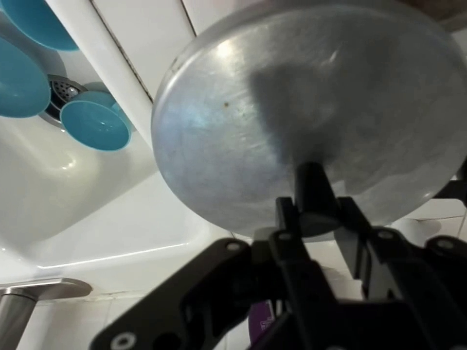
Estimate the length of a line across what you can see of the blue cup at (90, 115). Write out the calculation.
Real size ~ 10.1 cm
Opposite edges: (76, 96), (116, 150)
Size in pixels = sqrt((116 - 76)**2 + (150 - 96)**2) = 67 px
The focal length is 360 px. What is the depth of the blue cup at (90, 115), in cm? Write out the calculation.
Depth = focal length * real size / size in pixels = 360 * 10.1 / 67 = 54.3 cm
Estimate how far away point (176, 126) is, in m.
0.158
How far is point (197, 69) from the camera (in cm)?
13.8
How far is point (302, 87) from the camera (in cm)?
14.1
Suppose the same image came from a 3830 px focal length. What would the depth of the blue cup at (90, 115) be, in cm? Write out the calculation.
Depth = focal length * real size / size in pixels = 3830 * 10.1 / 67 = 577.4 cm
